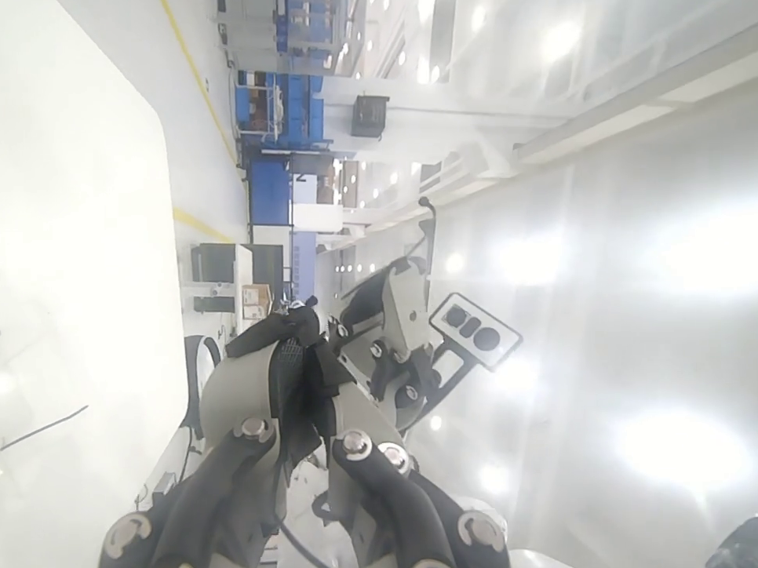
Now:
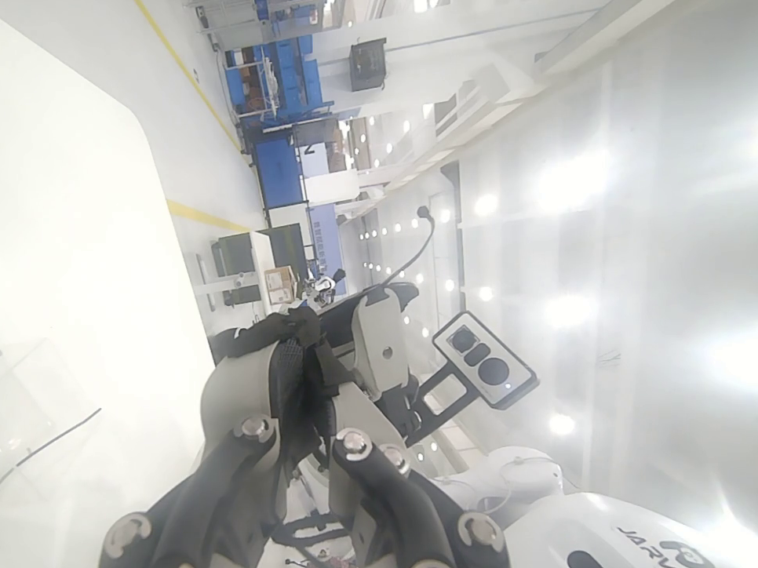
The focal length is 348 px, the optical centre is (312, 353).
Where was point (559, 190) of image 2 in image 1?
[519, 264]
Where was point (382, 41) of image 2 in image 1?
[385, 99]
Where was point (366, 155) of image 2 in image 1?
[354, 195]
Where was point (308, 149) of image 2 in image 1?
[300, 177]
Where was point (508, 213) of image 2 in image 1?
[472, 275]
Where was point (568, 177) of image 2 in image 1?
[527, 254]
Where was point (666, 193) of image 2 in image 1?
[605, 285]
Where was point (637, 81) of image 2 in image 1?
[592, 186]
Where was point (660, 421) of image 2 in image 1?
[578, 487]
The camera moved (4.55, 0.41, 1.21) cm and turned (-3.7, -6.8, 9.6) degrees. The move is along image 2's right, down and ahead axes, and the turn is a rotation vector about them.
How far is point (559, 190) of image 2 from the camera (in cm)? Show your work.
Match in image 1: (519, 264)
Lens distortion: small
With the camera's turn undone = (519, 264) rotated by (3.7, 6.8, -9.6) degrees = (563, 190)
Disparity in x = 563 − 559 = 4 px, too small to triangulate
Depth ≈ 429.8 cm
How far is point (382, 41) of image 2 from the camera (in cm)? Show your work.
Match in image 1: (385, 99)
Lens distortion: small
With the camera's turn undone = (385, 99) rotated by (3.7, 6.8, -9.6) degrees = (385, 42)
Disparity in x = 385 − 382 = 3 px, too small to triangulate
Depth ≈ 449.4 cm
